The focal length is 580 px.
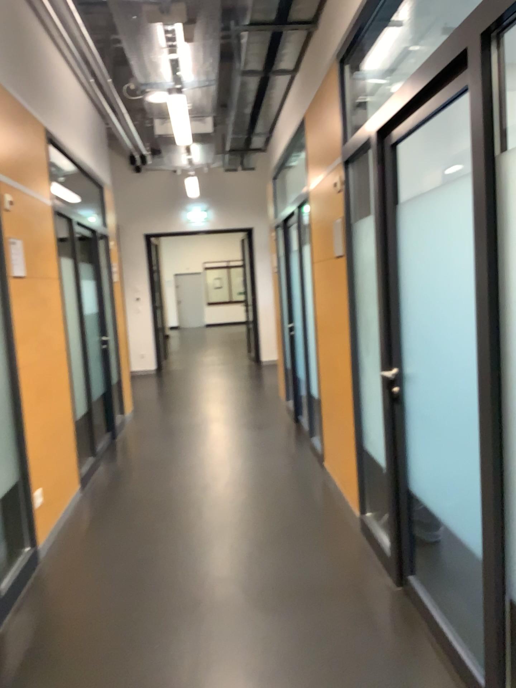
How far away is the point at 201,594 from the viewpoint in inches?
107

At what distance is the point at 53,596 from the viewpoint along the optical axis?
281 centimetres

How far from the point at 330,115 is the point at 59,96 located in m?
2.14

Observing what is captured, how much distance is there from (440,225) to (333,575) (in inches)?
69.8

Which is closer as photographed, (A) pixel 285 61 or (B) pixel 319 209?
(B) pixel 319 209

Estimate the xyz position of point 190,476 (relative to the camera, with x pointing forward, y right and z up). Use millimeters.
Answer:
(4402, -520, -1019)

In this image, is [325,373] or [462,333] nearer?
[462,333]

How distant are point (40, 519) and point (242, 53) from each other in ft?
11.5

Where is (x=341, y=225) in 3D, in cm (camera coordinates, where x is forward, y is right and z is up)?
(318, 45, 64)

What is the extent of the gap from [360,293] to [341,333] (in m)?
0.38

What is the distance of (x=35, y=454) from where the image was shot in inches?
129

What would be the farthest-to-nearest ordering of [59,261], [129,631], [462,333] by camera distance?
[59,261] → [129,631] → [462,333]

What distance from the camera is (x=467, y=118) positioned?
1624 millimetres

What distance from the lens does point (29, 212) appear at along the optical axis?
10.9ft

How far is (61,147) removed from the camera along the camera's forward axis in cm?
447

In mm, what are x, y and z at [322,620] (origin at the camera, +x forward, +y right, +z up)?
(2445, 269, -1180)

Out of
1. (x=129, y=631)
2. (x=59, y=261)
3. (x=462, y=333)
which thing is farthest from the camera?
(x=59, y=261)

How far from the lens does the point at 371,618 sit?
2.44m

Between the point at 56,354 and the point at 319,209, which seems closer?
the point at 319,209

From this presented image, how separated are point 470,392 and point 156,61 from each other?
157 inches

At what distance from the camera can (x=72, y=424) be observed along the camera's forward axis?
4.23 m

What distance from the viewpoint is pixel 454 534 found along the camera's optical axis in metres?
2.03

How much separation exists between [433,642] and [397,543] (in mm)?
474
